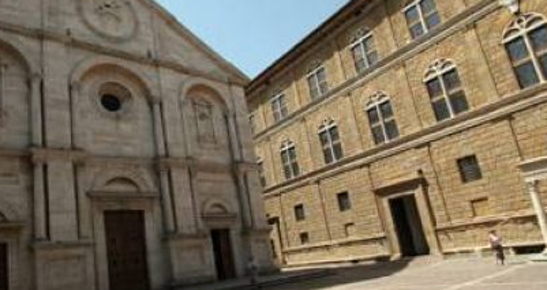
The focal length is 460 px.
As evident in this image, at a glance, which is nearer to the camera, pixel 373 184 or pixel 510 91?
pixel 510 91

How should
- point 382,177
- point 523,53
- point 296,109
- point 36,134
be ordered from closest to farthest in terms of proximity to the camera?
point 36,134 → point 523,53 → point 382,177 → point 296,109

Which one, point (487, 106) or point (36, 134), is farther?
point (487, 106)

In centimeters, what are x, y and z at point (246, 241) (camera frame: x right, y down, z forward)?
(-135, 458, 2212)

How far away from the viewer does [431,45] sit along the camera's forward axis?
23.7 meters

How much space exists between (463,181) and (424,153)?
2395 mm

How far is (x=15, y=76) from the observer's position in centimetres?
1672

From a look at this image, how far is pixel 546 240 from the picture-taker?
55.7 ft

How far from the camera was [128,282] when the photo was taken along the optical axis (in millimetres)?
17708

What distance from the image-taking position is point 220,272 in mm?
21241

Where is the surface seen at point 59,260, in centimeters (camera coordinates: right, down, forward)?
(-734, 397, 1533)

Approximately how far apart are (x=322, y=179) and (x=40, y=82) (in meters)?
18.9

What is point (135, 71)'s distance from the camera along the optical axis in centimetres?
2058

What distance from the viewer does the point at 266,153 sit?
36.0 m

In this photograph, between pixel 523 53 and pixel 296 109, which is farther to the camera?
pixel 296 109

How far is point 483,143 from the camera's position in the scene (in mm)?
21721

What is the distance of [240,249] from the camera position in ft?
72.1

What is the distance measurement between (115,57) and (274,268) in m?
12.5

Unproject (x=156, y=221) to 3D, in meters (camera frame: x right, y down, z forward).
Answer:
(-4.95, 3.20, 19.12)

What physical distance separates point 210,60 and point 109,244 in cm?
1146

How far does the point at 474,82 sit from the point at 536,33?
3254 millimetres

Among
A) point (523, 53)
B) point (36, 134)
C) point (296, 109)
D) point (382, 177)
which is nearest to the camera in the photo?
point (36, 134)

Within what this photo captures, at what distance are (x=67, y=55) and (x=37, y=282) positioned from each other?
916 centimetres
